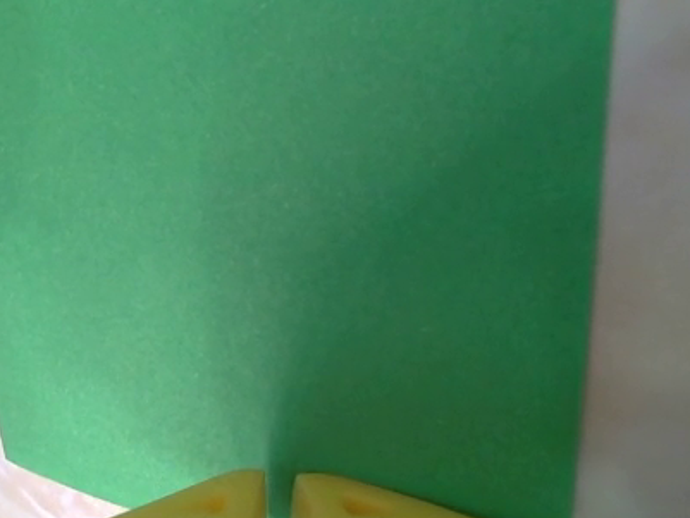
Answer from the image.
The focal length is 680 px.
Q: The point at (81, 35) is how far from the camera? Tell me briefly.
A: The depth of the point at (81, 35) is 8.0 centimetres.
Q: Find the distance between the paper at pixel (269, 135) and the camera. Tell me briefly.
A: Along the camera's viewing axis, the paper at pixel (269, 135) is 7.3 centimetres out.
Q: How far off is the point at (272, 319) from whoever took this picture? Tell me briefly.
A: From the lens, the point at (272, 319) is about 8.2 centimetres away.
